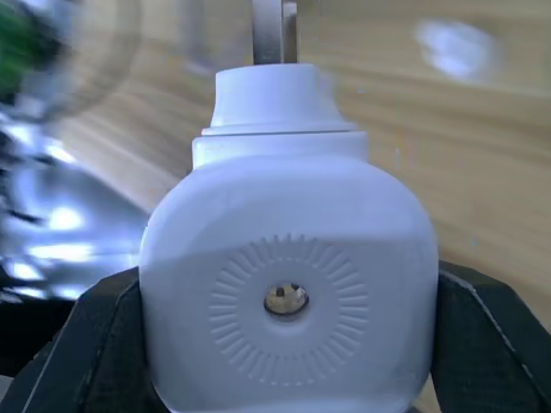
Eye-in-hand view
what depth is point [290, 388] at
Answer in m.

Its depth is about 0.088 metres.

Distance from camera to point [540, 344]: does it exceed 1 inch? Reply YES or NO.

YES.

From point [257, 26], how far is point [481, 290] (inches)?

About 2.7 inches, straight-line.

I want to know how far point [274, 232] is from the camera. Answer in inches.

The depth is 3.2 inches.

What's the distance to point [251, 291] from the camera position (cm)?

8.4 centimetres from the camera.

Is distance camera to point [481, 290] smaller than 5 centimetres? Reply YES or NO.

NO.

